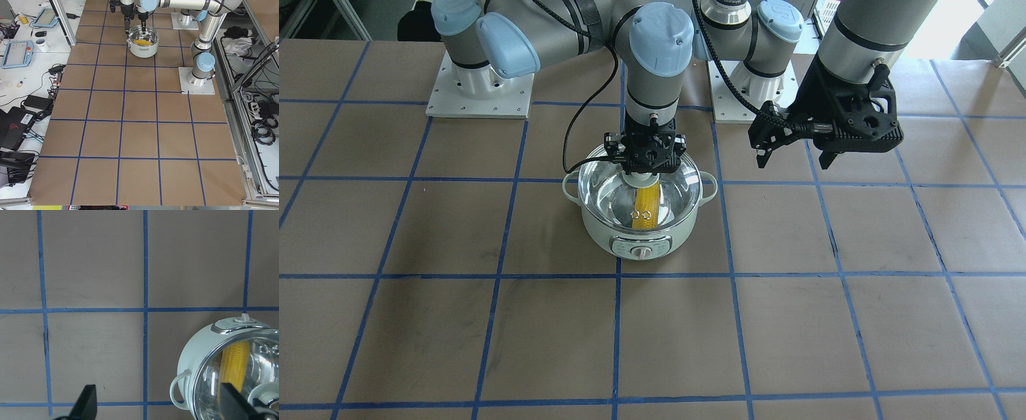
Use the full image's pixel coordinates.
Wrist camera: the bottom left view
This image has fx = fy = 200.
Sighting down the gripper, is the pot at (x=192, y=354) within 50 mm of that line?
no
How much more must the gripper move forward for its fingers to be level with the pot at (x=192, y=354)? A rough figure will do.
about 248 mm
